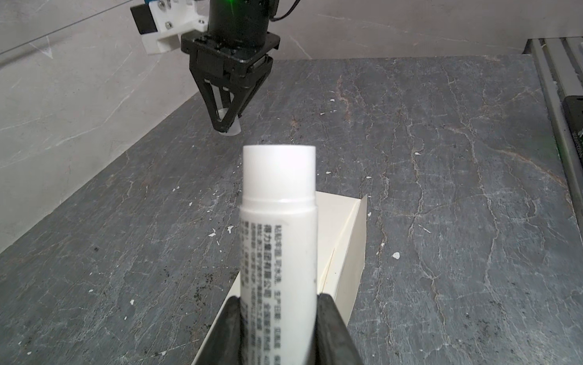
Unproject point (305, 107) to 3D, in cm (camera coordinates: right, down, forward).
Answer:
(2.6, -14.2, 52.3)

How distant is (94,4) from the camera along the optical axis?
0.473m

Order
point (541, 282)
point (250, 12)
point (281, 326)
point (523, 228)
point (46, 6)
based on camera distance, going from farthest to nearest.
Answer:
point (46, 6), point (523, 228), point (541, 282), point (250, 12), point (281, 326)

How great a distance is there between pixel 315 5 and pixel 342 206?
540mm

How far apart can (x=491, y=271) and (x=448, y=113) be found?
25.2 centimetres

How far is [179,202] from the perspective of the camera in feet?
1.329

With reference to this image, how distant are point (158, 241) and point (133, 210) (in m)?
0.095

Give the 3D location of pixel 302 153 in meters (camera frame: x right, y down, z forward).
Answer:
(0.003, -0.008, 0.076)

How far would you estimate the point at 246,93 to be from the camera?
258mm

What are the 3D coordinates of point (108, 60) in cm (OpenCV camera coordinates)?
(-38.0, -23.6, 51.3)

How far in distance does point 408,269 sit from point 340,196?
0.113 m

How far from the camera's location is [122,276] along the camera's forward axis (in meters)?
0.334

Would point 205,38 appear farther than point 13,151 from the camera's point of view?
No

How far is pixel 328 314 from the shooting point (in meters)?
0.080

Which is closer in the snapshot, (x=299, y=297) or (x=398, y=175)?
(x=299, y=297)

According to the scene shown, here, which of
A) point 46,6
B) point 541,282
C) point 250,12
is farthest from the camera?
point 46,6

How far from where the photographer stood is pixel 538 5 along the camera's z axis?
1.595 ft

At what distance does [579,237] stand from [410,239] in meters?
0.147

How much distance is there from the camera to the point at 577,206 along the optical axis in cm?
28.5

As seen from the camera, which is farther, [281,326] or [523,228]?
[523,228]

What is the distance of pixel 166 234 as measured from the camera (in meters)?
0.366

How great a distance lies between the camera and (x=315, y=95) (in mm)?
548

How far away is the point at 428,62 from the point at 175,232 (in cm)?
56.6
